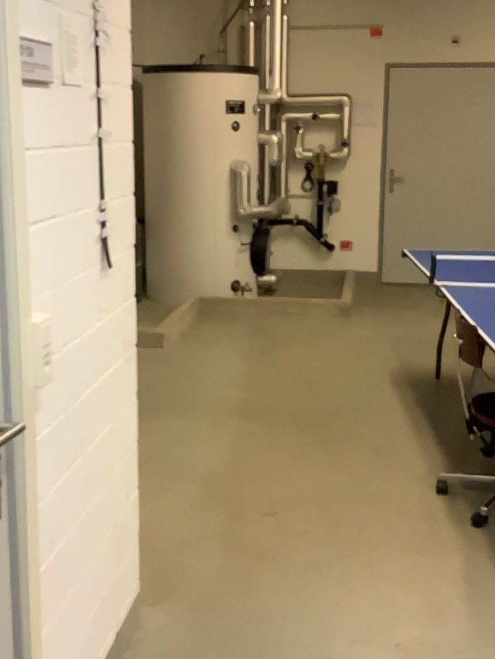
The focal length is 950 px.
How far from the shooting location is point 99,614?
2.37 meters

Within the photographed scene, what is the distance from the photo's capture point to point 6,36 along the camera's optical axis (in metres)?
1.69

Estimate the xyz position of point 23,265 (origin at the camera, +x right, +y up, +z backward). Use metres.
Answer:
(-0.43, 0.12, -1.84)

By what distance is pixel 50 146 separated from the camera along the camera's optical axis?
6.60 ft

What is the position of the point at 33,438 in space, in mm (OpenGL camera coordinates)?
(-445, -224, -1988)

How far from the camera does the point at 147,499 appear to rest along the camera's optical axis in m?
3.89

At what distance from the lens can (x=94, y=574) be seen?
2357mm

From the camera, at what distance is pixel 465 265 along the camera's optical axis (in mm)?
4584

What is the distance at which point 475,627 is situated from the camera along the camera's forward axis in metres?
2.96

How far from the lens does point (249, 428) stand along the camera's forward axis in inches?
187

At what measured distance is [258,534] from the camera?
3600mm
